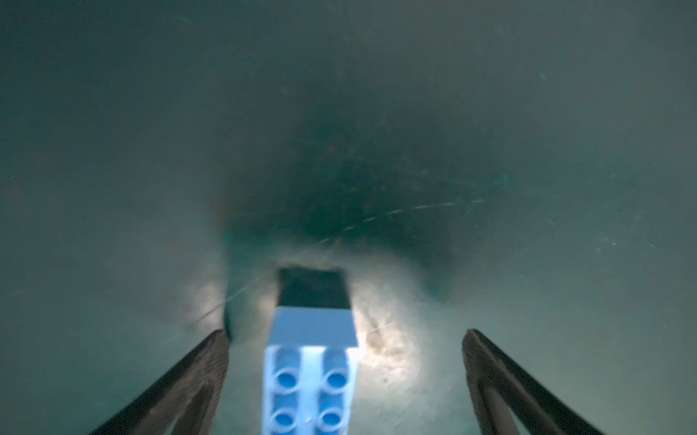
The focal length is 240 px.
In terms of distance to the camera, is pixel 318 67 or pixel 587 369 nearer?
pixel 318 67

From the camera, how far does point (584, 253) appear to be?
4.12 inches

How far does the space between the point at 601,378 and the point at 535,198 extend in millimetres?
103

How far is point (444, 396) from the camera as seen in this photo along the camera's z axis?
118 mm

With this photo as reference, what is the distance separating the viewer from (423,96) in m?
0.085

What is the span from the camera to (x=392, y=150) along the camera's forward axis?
0.088 m

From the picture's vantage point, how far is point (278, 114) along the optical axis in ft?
0.272

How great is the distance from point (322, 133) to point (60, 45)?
0.082 m

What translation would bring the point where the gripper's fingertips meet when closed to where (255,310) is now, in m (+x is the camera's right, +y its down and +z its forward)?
(-0.037, -0.013, 0.003)

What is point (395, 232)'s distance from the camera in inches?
3.77

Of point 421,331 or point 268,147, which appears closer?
point 268,147

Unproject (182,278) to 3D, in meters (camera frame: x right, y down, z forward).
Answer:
(-0.062, 0.023, 0.092)

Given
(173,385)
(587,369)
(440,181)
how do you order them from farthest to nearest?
(587,369)
(440,181)
(173,385)

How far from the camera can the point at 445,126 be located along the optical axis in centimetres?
8.8

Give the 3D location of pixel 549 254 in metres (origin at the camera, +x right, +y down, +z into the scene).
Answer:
(0.086, 0.017, 0.103)

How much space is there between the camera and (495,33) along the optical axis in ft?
0.265

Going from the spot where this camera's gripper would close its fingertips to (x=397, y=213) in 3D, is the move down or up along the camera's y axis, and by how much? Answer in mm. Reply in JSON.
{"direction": "up", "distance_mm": 50}

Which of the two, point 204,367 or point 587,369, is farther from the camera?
point 587,369

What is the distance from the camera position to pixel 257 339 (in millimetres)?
102

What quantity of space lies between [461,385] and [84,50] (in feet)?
0.616

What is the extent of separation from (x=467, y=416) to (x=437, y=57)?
6.03 inches

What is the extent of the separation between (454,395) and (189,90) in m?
0.163

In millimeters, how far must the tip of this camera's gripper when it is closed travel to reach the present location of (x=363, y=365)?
23

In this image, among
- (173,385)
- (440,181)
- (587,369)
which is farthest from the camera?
(587,369)

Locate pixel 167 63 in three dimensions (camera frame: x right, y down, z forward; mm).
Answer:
(-56, -44, 76)

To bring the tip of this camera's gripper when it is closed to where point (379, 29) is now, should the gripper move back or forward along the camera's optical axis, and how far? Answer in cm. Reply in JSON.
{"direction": "back", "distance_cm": 1.7}

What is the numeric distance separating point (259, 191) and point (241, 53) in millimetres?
42
